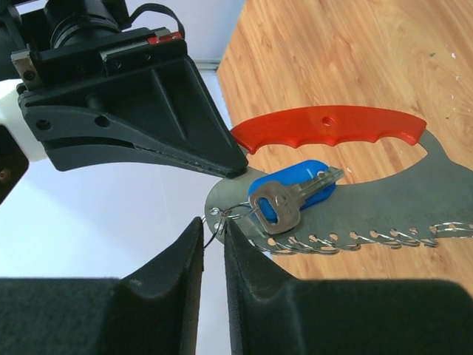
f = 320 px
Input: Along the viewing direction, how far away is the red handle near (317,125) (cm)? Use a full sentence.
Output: Measured from the camera, the red handle near (317,125) is 17.8 centimetres away.
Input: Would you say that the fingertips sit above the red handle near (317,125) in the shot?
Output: No.
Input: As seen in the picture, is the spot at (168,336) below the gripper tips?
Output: Yes.
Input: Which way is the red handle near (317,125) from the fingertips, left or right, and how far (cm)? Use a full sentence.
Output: The lateral shift required before the jaws line up with the red handle near (317,125) is 5.8 centimetres right.
